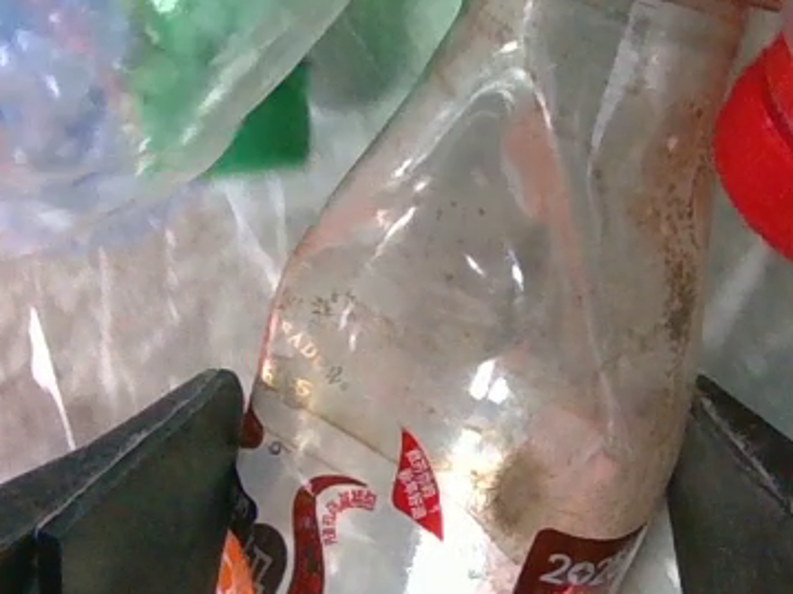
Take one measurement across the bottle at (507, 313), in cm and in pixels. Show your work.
Actual size ≈ 5.1 cm
Opposite edges: (293, 258), (695, 362)
Size in pixels = sqrt((695 - 293)^2 + (362 - 258)^2) = 415 px
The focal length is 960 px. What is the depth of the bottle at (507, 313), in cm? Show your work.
Depth = focal length * actual size / size in pixels = 960 * 5.1 / 415 = 11.8 cm
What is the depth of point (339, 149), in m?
0.185
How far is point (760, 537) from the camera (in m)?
0.089
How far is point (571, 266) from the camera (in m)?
0.107
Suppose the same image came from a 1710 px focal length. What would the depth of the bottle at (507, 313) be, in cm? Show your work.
Depth = focal length * actual size / size in pixels = 1710 * 5.1 / 415 = 21.0 cm
